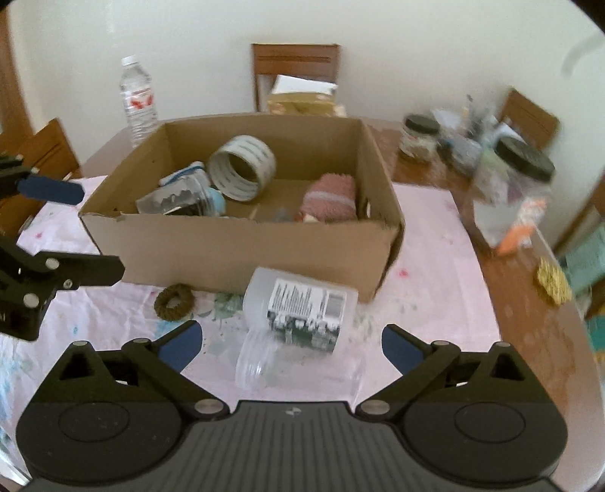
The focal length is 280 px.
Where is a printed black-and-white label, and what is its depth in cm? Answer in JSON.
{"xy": [305, 313], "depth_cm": 19.9}
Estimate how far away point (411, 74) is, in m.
1.01
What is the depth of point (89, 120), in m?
1.23
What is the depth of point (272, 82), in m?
1.09
